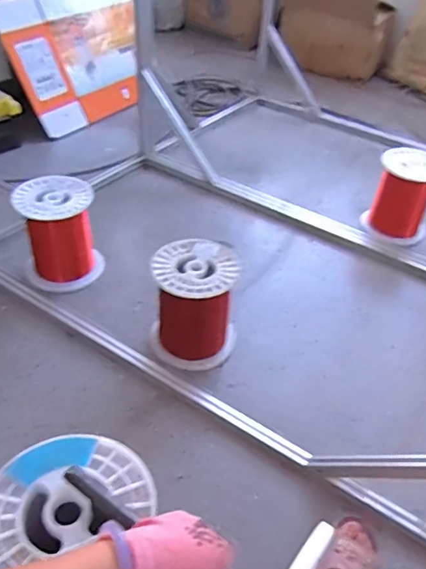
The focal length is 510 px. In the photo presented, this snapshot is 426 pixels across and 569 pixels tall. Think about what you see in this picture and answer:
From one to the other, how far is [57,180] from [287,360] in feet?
2.49

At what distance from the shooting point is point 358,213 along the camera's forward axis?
1755mm

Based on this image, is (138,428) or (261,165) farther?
(261,165)

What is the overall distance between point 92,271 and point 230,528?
2.604 ft

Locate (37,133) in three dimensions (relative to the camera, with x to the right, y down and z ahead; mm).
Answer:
(-654, -559, 1958)

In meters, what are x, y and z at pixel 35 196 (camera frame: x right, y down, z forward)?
(-0.448, -0.218, 1.313)

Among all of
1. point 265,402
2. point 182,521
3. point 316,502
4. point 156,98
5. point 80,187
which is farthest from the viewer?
point 156,98

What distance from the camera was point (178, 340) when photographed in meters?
1.20

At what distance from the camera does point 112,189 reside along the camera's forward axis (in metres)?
1.83

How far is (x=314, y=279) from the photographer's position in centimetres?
149.1

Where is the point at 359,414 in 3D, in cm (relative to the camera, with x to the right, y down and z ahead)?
(33.3, 29.5, 113.6)

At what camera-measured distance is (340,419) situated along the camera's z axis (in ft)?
3.69

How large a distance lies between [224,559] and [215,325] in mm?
787

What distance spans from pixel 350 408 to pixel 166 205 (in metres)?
0.96

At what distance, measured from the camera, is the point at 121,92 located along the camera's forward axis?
2224mm

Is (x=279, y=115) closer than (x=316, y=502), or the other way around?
(x=316, y=502)

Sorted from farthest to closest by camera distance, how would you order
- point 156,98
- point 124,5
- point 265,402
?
1. point 124,5
2. point 156,98
3. point 265,402

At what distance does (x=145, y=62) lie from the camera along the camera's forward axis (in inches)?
68.02

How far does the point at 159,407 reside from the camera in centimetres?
111.8

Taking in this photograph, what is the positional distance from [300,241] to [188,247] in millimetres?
547

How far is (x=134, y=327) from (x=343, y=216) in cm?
83.6

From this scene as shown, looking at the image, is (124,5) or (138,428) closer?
(138,428)

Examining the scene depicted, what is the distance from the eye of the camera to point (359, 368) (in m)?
1.25
